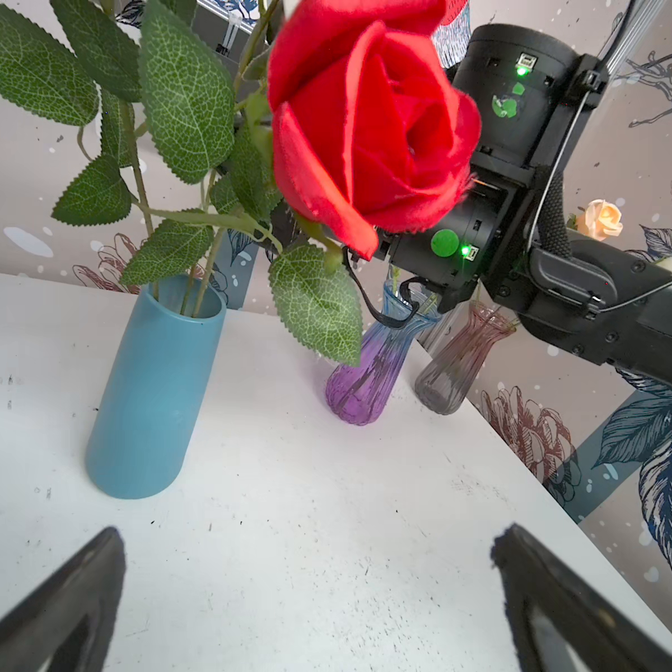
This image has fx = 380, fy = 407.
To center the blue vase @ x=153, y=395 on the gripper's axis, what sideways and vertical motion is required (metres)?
left by 0.134 meters, down by 0.110 meters
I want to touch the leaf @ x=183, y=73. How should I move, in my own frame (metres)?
left by 0.059 meters, up by 0.109 meters, forward by 0.156 meters
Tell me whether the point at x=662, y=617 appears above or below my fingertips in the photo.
below
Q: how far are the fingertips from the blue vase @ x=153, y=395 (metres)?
0.273 meters
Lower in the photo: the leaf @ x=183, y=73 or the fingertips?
the fingertips
